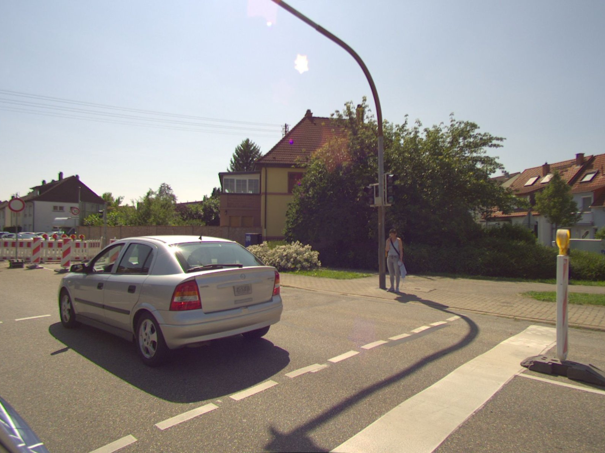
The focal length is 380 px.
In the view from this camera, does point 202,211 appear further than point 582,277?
Yes

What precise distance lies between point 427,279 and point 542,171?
39.3m

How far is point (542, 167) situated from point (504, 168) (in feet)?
97.4

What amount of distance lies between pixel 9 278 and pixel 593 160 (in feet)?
160

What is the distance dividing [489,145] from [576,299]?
10.7 metres

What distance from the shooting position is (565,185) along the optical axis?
91.0 feet

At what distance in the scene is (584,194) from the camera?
3492cm

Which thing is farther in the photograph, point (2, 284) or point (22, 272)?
point (22, 272)

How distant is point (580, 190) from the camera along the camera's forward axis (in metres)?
35.7

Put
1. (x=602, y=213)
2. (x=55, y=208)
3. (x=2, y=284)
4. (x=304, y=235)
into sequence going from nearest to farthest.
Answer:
(x=2, y=284)
(x=304, y=235)
(x=602, y=213)
(x=55, y=208)

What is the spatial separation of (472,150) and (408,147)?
169 inches

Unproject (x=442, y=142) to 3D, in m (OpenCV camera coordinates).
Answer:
(6.86, -4.00, 18.41)

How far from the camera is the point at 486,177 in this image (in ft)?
62.9

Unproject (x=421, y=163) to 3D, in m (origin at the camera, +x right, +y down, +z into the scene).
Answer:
(5.68, -2.94, 18.02)

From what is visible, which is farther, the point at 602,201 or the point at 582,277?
the point at 602,201

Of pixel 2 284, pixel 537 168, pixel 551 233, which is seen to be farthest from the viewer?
pixel 537 168

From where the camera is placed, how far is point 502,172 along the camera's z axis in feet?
64.0

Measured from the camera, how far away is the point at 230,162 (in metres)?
59.3

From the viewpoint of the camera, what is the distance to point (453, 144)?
18586mm

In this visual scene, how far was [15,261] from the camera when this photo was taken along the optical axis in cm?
1822

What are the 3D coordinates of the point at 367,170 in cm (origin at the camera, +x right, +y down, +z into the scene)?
(320, -267, 1847)

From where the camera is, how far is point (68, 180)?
199ft

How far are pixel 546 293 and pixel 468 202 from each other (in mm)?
10070
